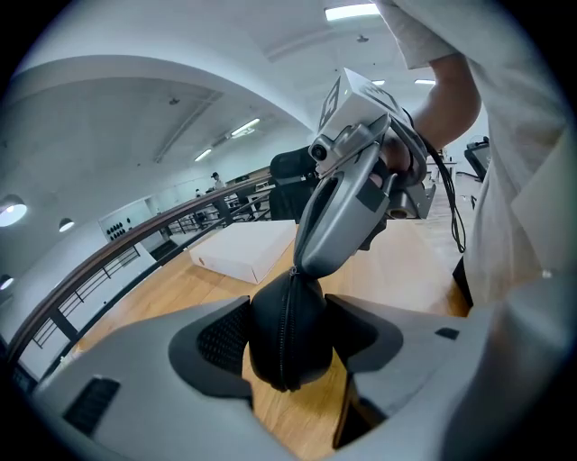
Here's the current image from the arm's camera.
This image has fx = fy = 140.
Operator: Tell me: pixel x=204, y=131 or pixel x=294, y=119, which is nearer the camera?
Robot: Pixel x=294, y=119, it seems.
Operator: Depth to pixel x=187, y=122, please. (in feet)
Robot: Roughly 8.6 feet.
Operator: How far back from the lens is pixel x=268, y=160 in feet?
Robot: That's 15.0 feet.
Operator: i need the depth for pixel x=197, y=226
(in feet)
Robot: Around 12.0 feet.
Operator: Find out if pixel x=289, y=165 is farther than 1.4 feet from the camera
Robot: yes
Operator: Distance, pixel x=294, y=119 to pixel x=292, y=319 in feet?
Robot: Somewhere around 12.3 feet.
